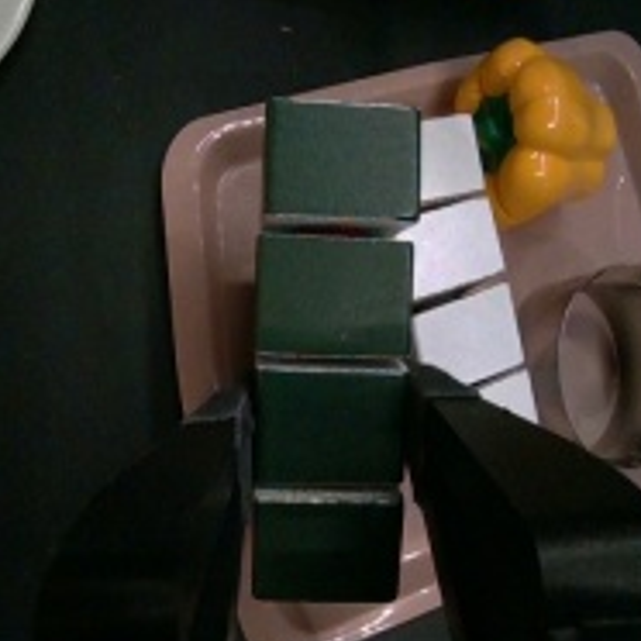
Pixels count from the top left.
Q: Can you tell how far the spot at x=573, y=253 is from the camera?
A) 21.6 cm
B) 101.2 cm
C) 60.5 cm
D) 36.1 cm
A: A
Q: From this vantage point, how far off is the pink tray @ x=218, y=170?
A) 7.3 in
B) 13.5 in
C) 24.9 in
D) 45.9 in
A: A
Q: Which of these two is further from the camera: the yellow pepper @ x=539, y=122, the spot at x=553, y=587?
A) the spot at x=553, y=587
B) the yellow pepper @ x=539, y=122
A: B
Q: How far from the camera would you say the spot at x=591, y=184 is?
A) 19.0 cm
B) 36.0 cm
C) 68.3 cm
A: A
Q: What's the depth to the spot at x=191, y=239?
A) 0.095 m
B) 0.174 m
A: B
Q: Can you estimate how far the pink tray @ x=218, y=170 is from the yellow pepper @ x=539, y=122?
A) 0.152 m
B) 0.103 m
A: B
